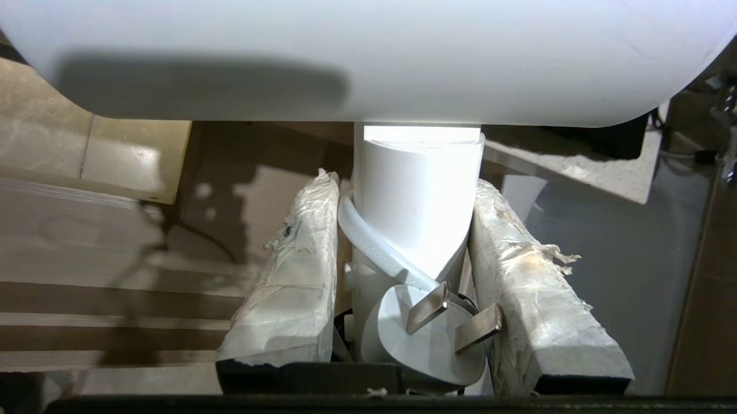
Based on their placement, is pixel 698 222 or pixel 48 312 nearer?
pixel 48 312

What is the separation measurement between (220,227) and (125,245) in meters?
0.153

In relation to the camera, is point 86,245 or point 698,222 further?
point 698,222

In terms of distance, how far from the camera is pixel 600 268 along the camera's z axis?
0.977 m

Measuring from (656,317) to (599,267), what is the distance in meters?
0.166

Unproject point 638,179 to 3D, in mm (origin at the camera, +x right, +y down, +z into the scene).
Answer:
(248, -25, 336)

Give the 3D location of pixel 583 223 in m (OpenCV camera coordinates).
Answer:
(0.586, 0.047, 1.001)

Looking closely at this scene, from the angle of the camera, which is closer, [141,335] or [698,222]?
[141,335]

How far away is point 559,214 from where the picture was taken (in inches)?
41.35

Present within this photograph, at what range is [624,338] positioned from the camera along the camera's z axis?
937mm

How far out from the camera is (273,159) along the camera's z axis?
720mm

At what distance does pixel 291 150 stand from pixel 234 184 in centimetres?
12.7

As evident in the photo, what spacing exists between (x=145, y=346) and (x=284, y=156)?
39.5 centimetres

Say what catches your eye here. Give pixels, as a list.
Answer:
- plug (426, 339)

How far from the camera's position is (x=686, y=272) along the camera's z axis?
91.6 centimetres

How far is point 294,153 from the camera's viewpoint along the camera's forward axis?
73.8cm

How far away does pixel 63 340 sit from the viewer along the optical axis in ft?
1.605

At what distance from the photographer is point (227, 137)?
0.674 m
